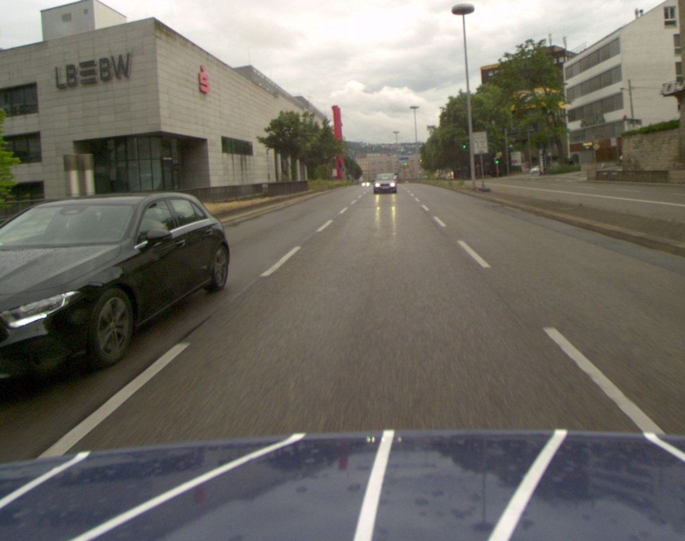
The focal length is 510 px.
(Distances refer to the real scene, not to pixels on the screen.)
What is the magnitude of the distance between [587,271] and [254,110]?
52.5 meters

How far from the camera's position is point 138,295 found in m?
5.07

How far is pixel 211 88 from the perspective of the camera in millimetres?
41826

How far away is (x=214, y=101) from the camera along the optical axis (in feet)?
141

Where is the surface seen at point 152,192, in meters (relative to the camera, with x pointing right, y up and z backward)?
(-12.35, 5.30, -34.42)

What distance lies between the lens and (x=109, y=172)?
132ft

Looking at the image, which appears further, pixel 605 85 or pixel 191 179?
pixel 605 85

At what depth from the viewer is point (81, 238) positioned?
6.16 m

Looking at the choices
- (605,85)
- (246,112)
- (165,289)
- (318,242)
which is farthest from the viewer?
(605,85)

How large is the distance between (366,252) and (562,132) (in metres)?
59.7

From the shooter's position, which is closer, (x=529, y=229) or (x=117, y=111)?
(x=529, y=229)

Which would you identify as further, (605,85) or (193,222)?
(605,85)

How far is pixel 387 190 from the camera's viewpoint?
3631 centimetres

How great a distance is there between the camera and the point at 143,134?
36294 millimetres

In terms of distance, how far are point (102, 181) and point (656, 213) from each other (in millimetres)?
39210

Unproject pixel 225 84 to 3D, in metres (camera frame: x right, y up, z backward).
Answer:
(-10.68, 17.18, -45.75)

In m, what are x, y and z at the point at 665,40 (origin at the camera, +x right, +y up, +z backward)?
(37.69, 26.32, -52.25)

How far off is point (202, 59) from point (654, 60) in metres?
49.9

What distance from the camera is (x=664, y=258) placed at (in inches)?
322

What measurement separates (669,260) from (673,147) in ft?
109

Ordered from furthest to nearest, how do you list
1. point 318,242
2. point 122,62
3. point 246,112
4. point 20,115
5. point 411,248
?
point 246,112, point 20,115, point 122,62, point 318,242, point 411,248

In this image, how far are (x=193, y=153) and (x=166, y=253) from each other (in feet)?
133

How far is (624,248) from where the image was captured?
9.40m
